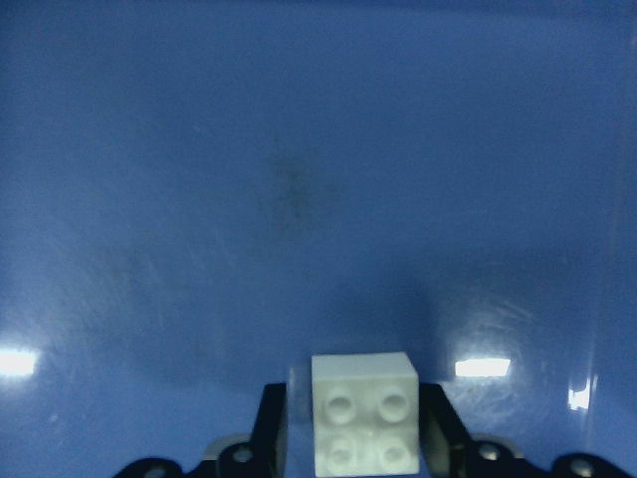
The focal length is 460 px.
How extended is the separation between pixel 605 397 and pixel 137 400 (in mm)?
163

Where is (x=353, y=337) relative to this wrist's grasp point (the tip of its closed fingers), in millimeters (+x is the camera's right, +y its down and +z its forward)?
(-1, -24, 0)

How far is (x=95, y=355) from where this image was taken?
160mm

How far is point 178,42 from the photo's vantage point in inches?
5.86

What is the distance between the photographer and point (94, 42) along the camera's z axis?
0.487ft

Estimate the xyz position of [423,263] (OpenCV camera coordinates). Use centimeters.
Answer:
(3.5, 0.8, 15.7)

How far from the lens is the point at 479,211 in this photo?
15.6 centimetres

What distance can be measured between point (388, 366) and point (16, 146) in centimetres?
14.1

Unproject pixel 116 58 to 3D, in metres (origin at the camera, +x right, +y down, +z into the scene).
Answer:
(-0.066, -0.059, 0.149)

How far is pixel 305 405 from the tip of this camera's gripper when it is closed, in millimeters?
18

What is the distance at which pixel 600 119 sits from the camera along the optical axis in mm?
152

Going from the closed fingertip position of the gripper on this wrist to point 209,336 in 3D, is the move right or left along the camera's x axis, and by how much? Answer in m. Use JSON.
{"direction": "left", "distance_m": 0.051}

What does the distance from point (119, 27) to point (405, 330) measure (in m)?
0.137

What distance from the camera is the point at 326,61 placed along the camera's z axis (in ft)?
0.492

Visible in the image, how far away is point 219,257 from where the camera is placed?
0.157 metres

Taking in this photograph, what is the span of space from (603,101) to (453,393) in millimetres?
111

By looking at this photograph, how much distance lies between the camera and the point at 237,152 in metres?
0.153

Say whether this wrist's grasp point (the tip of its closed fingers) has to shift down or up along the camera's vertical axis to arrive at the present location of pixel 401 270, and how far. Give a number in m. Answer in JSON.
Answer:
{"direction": "up", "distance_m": 0.047}

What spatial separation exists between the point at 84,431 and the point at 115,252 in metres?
0.066

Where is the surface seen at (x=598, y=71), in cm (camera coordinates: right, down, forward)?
(9.1, -5.6, 15.1)

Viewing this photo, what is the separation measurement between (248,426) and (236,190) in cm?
8.3

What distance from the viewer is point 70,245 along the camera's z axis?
0.156 meters
